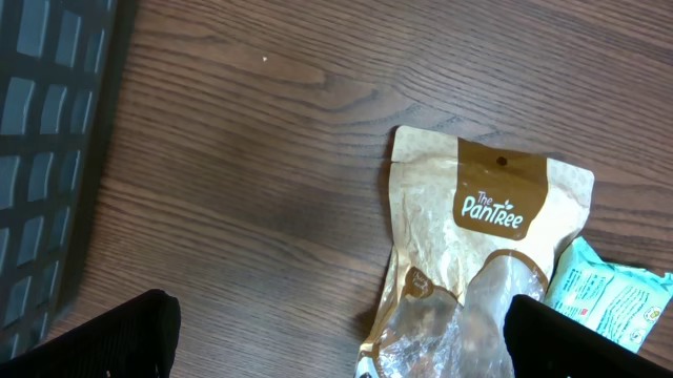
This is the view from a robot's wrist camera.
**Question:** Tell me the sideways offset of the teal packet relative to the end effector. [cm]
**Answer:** 19.4cm to the right

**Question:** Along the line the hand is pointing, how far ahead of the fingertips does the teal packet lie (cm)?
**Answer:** 11.2cm

